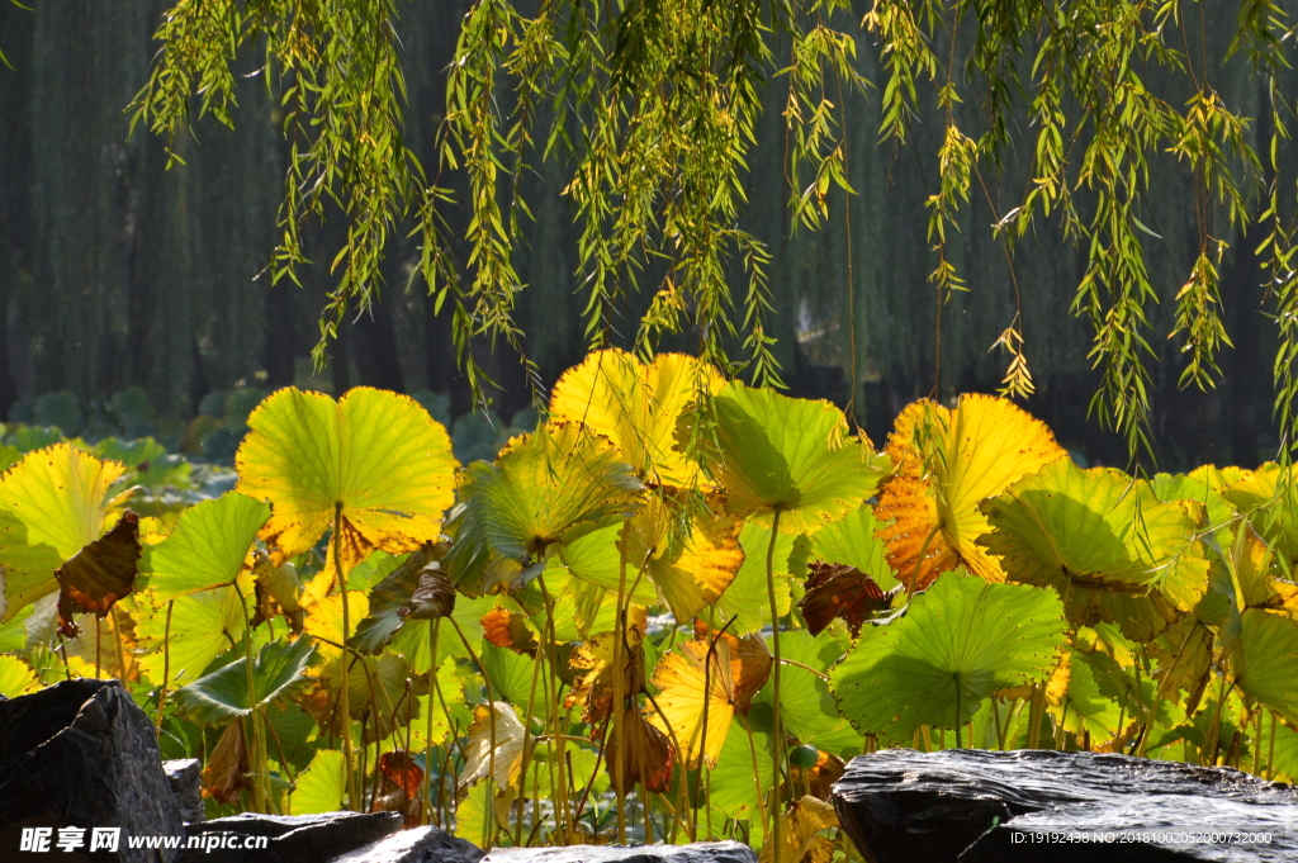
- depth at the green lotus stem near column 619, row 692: 11.1 ft
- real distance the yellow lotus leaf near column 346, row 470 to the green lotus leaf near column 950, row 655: 3.9 ft
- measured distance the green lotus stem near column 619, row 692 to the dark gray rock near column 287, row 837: 2.1 ft
